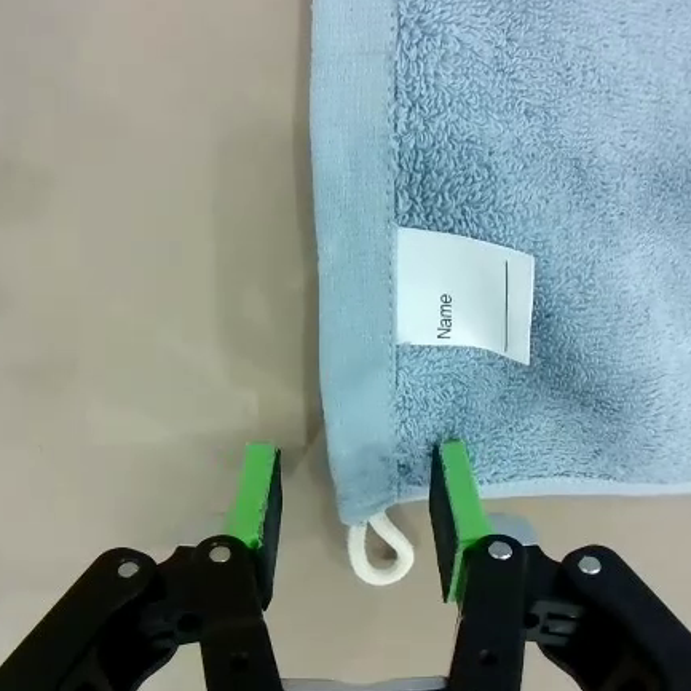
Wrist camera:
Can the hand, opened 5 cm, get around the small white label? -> Yes.
